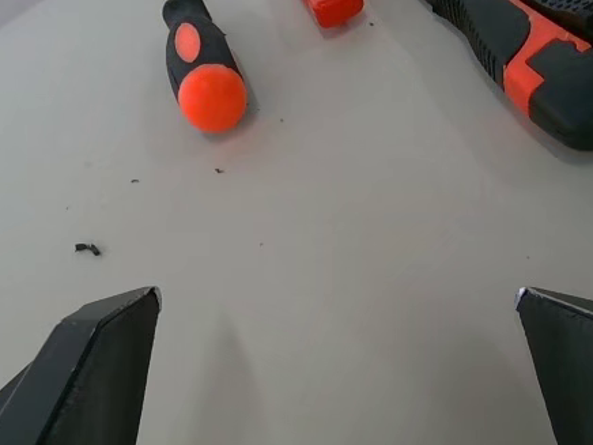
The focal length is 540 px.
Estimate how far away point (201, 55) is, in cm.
17.9
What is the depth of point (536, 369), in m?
0.098
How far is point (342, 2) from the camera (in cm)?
19.0
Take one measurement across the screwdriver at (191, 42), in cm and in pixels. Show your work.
Physical size ≈ 2.1 cm
Edges: (166, 52), (220, 31)
Apparent size = sqrt((220 - 166)^2 + (52 - 31)^2) = 58 px
